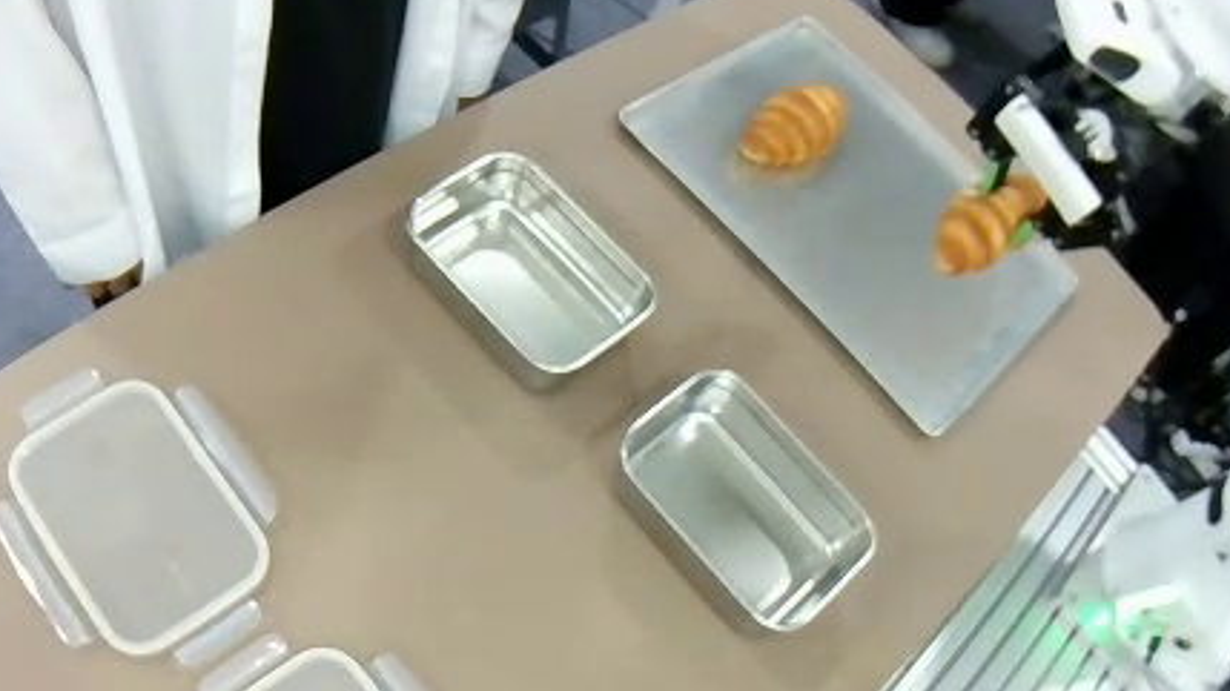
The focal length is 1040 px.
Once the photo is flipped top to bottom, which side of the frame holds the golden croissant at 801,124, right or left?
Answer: right
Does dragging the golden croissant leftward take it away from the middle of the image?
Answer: no
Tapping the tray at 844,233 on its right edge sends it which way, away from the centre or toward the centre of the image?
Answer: toward the centre
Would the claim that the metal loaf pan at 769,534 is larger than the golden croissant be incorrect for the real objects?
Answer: no
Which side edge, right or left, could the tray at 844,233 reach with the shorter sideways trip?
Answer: right
